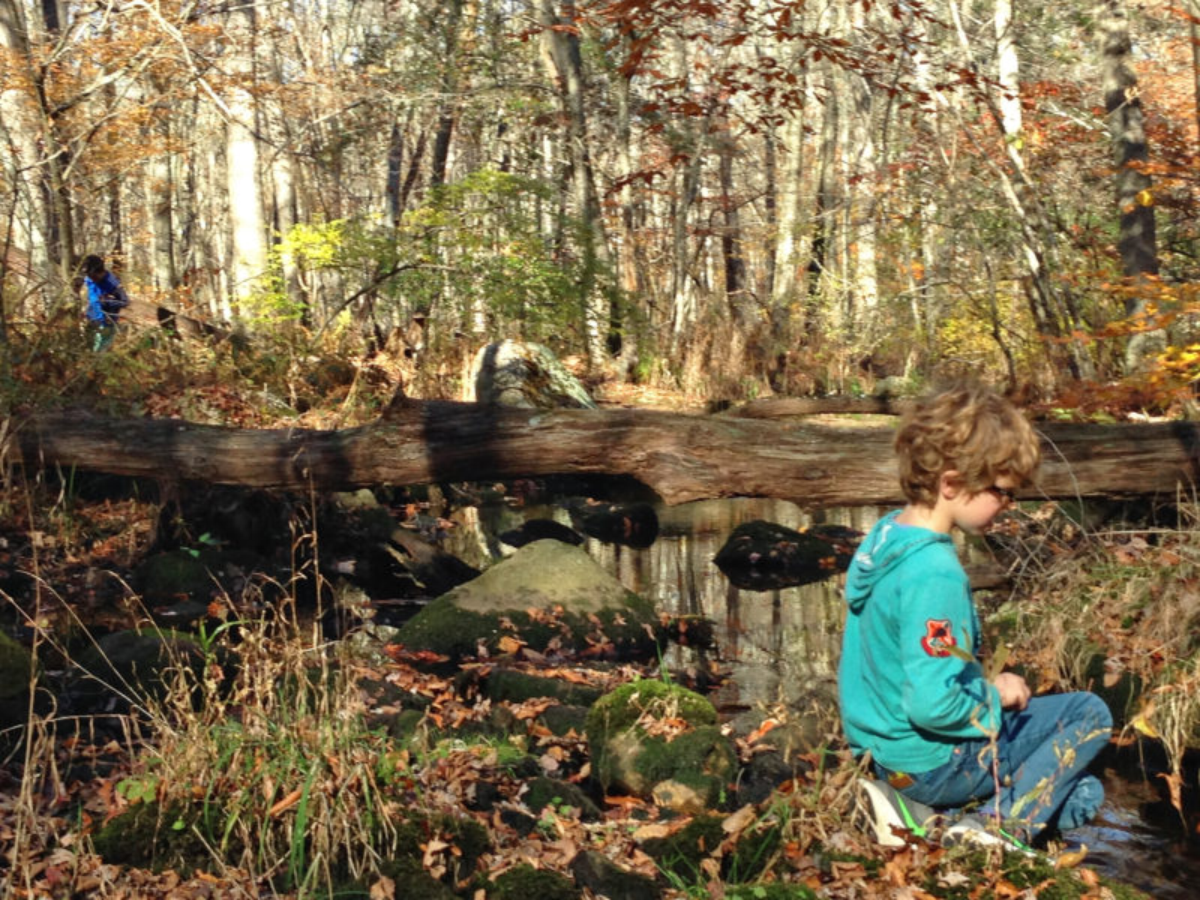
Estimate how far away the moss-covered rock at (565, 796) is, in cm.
489.5
